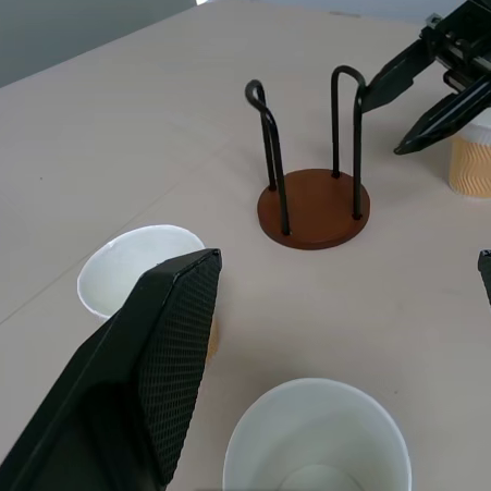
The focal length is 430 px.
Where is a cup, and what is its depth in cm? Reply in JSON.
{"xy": [315, 433], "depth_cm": 22.3}
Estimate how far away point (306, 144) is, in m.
0.48
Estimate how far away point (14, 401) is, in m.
0.28
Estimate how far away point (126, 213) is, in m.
0.41
